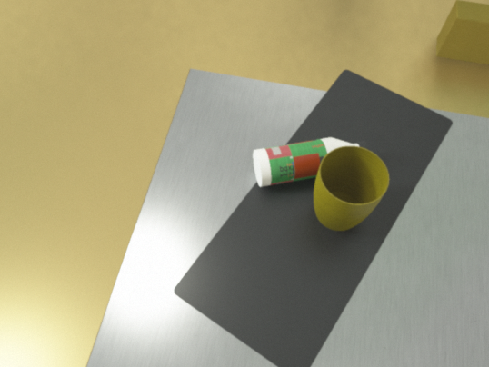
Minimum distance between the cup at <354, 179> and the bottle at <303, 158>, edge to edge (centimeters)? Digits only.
1.2

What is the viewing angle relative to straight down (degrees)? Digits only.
31

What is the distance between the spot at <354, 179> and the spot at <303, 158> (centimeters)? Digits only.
8.7

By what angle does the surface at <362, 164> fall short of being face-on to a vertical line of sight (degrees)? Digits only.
88

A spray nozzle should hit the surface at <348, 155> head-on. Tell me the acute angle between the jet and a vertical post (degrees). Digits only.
89

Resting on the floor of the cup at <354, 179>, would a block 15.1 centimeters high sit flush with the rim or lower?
No.

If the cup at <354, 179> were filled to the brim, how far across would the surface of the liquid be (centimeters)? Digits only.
9.2

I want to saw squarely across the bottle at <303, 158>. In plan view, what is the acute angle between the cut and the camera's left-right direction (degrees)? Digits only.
76

